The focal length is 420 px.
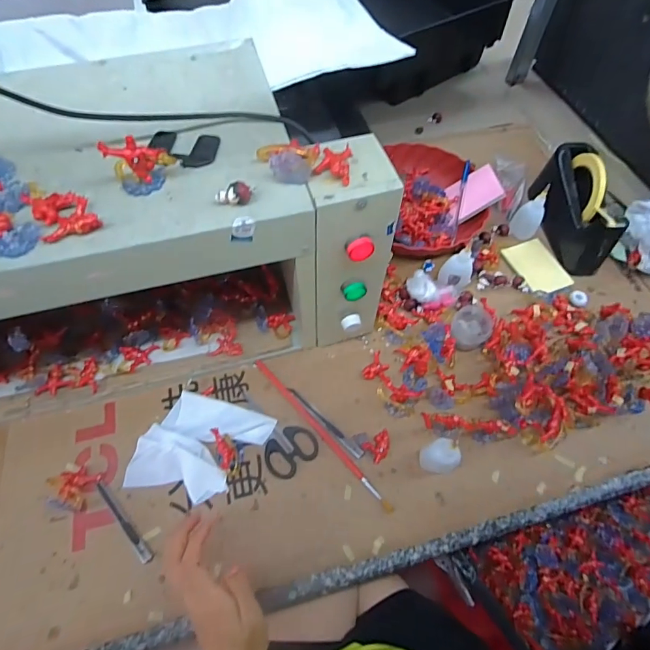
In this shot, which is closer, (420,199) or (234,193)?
(234,193)

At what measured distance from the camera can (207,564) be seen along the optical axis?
1.576 ft

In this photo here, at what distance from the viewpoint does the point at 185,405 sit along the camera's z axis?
571 millimetres

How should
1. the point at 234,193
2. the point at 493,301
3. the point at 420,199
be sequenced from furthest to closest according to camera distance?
1. the point at 420,199
2. the point at 493,301
3. the point at 234,193

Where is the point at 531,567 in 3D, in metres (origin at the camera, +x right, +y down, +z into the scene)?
(0.332, 0.390, 0.673)

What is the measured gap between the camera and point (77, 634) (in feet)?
1.49

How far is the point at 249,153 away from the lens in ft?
1.34

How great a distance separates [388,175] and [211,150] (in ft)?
0.57

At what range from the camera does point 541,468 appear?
53.6 cm

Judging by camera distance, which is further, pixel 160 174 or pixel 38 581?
pixel 38 581

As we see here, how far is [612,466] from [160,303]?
63.0 centimetres

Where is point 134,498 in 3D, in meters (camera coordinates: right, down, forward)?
(-0.237, 0.215, 0.520)

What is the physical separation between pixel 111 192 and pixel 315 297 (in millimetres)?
237

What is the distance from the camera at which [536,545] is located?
26.93 inches

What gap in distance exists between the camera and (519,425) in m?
0.54

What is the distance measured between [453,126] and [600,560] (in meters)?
0.85

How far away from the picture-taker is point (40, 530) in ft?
1.64

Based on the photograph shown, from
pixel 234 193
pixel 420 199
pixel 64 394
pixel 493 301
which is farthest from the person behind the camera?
pixel 420 199

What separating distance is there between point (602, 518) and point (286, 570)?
1.871 feet

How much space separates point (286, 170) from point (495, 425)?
1.274 ft

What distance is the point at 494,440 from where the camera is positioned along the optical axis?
55.0 cm

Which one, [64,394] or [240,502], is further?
[64,394]

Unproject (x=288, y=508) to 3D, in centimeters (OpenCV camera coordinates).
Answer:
(-4.4, 22.3, 50.9)
